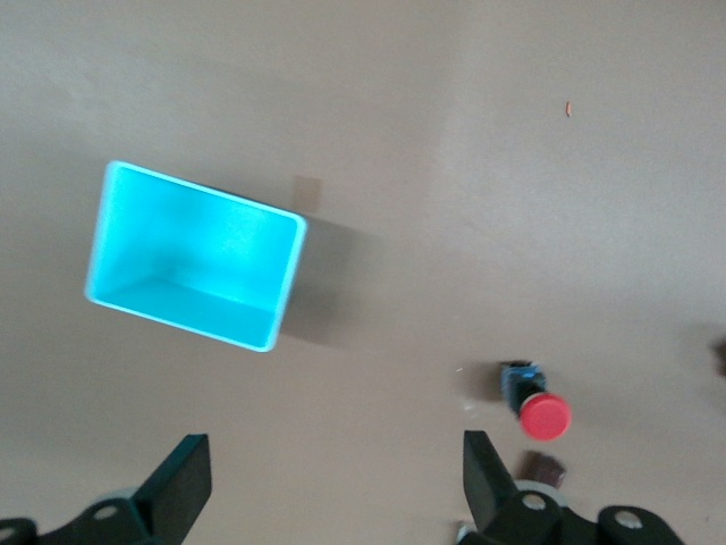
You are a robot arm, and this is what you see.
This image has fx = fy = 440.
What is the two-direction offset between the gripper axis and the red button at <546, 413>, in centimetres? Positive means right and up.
+14.6, -5.5

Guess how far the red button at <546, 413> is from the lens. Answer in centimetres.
33.0

